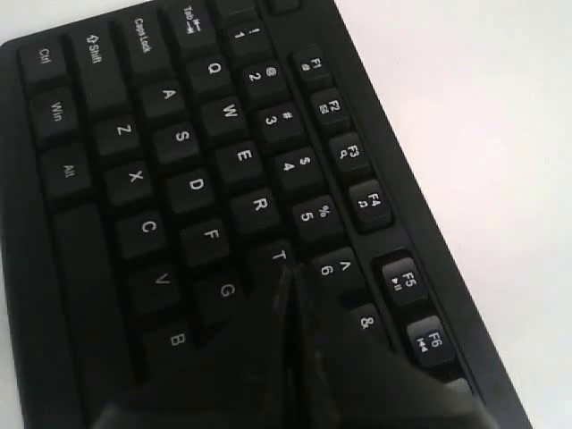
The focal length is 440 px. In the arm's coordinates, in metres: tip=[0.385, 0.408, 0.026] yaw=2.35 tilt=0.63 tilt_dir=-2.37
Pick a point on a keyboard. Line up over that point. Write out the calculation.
Keyboard: pixel (193, 145)
Going straight down, the gripper lands at: (289, 320)
Error right in the picture ≈ -0.034 m
Error up in the picture ≈ 0.059 m
Picture right, in the arm's axes = (cos(yaw), sin(yaw)) = (cos(2.35), sin(2.35)) = (-0.703, 0.711)
Picture up, in the arm's axes = (-sin(yaw), cos(yaw)) = (-0.711, -0.703)
Move = error right × picture right + error up × picture up = -0.034 × (-0.703, 0.711) + 0.059 × (-0.711, -0.703) = (-0.018, -0.066) m
Target = tip + move = (0.385, 0.408) + (-0.018, -0.066) = (0.367, 0.342) m
Distance to move = √((-0.018)² + (-0.066)²) = 0.068 m
Lined up before the move (within 0.02 m)? 0.068 ≥ 0.02, so no
